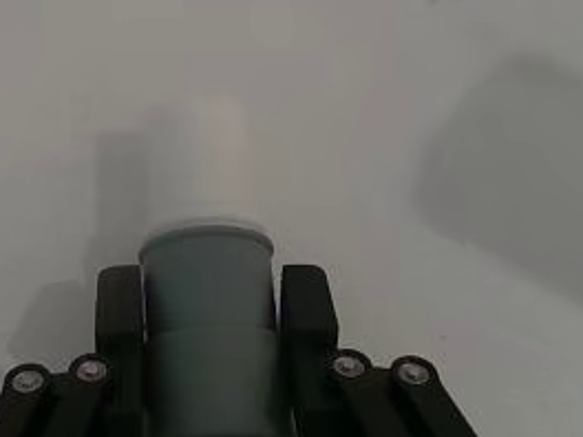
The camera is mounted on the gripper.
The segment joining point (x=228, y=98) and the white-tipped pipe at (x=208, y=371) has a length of 0.078 m.
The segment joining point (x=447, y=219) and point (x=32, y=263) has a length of 0.094 m.
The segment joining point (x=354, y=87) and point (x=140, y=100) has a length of 0.052 m.
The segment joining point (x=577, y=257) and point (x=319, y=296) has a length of 0.071 m.
